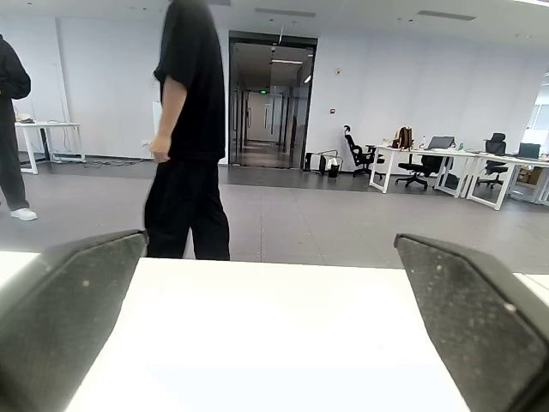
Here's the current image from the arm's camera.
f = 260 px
For my depth test, please say which of the surface at [317, 339] and the surface at [209, 266] is the farther object. Tell me briefly.
Answer:
The surface at [209, 266] is the farther one.
How far does the surface at [119, 259] lie from the point of view of this shot? Roughly is fine. Tell me briefly.
Answer:
Somewhere near 3in.
Depth of the surface at [108, 311] from the viewer? Roughly is fine. Tell me briefly.
Answer:
Looks like 3in.
How far from the camera would you say the surface at [418, 294] is? Roughly is fine. Tell me briefly.
Answer:
3in or so.
Find the real distance, not the image one, between the surface at [418, 294] and the surface at [108, 311]. Roughly is fine. Tell me briefly.
Answer:
Somewhere around 4in.
Range to the surface at [77, 330]? Roughly is fine. Tell me briefly.
Answer:
Estimated at 3in.
What is the Euclidean distance between the surface at [317, 339] and the surface at [77, 330]? Roughly is fine. Tell me briefly.
Answer:
Best guess: 11in.
Estimate, in the real 3D scene, the distance from the surface at [119, 259] to the surface at [209, 266]. Roughly is fine. Tell me briefly.
Answer:
Close to 14in.
